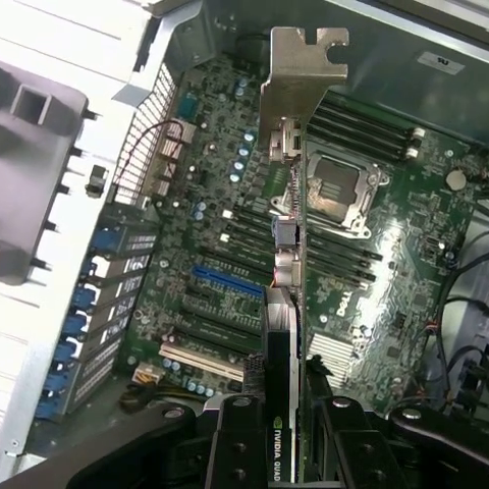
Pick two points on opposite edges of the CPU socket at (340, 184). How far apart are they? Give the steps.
Real size ≈ 7.4 cm
Edge pixels: (326, 229), (350, 156)
Size in the image = sqrt((350 - 326)^2 + (229 - 156)^2) = 77 px
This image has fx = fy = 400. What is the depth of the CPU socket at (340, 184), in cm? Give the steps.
Distance from the camera = focal length * real size / size in the image = 400 * 7.4 / 77 = 38.4 cm
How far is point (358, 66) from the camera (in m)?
0.330
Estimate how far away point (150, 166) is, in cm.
35.4
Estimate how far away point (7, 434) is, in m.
0.241
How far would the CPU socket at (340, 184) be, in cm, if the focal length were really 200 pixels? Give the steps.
Distance from the camera = focal length * real size / size in the image = 200 * 7.4 / 77 = 19.2 cm
